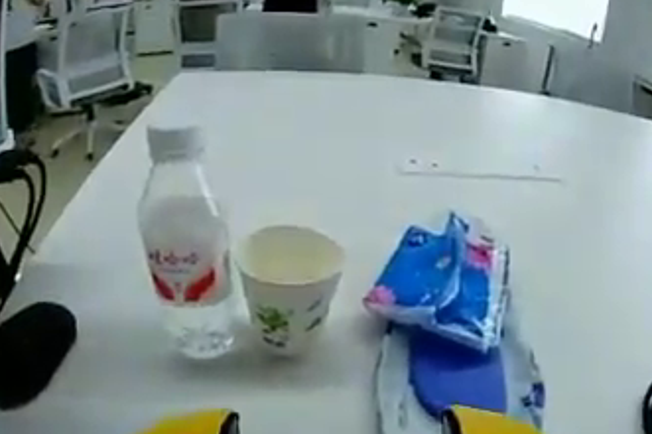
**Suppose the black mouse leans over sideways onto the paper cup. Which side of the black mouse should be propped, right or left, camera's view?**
right

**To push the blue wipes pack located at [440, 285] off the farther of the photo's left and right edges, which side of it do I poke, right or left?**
right

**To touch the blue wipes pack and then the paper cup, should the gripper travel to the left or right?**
left

